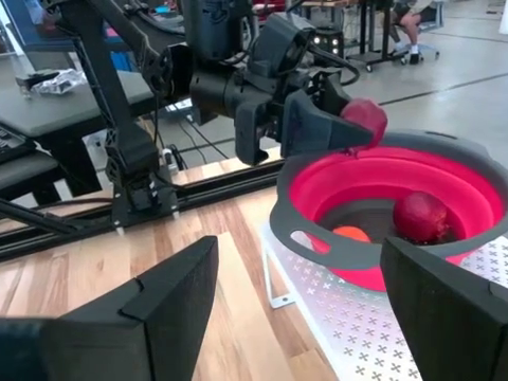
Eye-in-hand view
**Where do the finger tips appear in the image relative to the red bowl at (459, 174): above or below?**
In the image, the finger tips are below the red bowl at (459, 174).

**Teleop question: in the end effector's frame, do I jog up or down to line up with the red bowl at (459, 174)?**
In the gripper frame, pointing straight at the red bowl at (459, 174) requires the gripper to move down.

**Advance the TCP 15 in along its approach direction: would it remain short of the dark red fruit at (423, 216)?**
No

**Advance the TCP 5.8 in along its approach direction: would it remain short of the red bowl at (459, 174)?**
Yes

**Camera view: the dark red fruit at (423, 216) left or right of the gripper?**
The dark red fruit at (423, 216) is positioned to the gripper's right.

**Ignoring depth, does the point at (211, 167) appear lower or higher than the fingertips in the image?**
The point at (211, 167) is higher in the image.

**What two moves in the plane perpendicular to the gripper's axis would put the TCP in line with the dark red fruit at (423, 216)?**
The sideways and vertical offset from the gripper's axis to the dark red fruit at (423, 216) is 5.5 in right and 3.3 in down.

